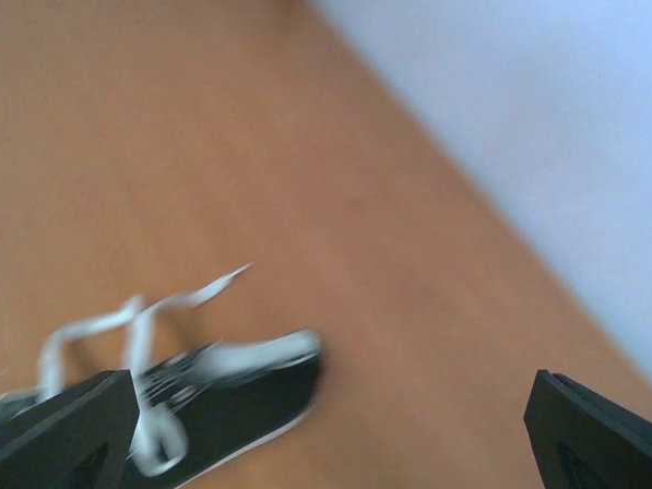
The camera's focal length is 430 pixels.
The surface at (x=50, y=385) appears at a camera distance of 25 cm.
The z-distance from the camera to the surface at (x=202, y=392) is 27 cm.
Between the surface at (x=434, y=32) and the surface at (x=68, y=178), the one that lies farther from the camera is the surface at (x=434, y=32).
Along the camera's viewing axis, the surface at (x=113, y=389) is 8 cm out.
